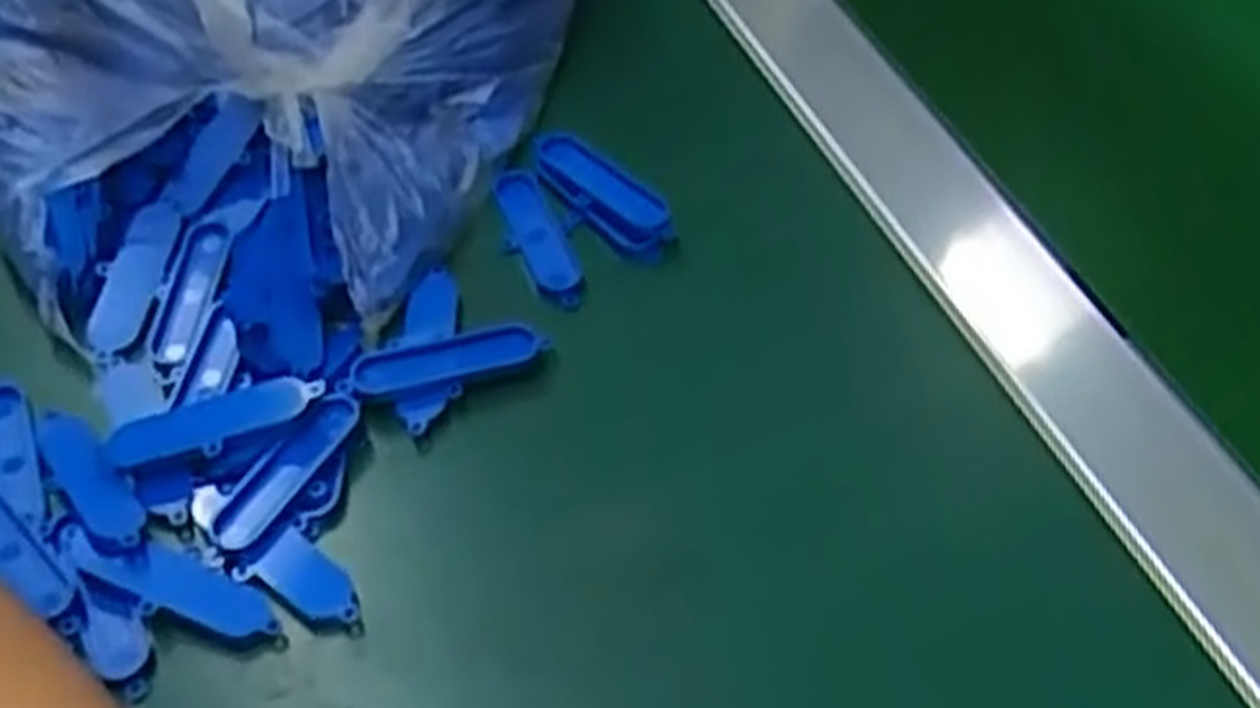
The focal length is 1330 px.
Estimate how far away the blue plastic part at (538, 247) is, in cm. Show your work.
Edge pixels: (501, 176), (573, 307)
Real size ≈ 4.6 cm
Size in the image = sqrt((573 - 501)^2 + (307 - 176)^2) = 149 px
Distance from the camera = focal length * real size / size in the image = 1330 * 4.6 / 149 = 41.1 cm
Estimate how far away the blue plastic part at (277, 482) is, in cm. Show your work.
Edge pixels: (353, 398), (218, 547)
Real size ≈ 5.3 cm
Size in the image = sqrt((353 - 218)^2 + (547 - 398)^2) = 201 px
Distance from the camera = focal length * real size / size in the image = 1330 * 5.3 / 201 = 35.1 cm
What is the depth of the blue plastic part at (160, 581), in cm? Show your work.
Edge pixels: (66, 537), (279, 630)
Real size ≈ 5.8 cm
Size in the image = sqrt((279 - 66)^2 + (630 - 537)^2) = 232 px
Distance from the camera = focal length * real size / size in the image = 1330 * 5.8 / 232 = 33.2 cm
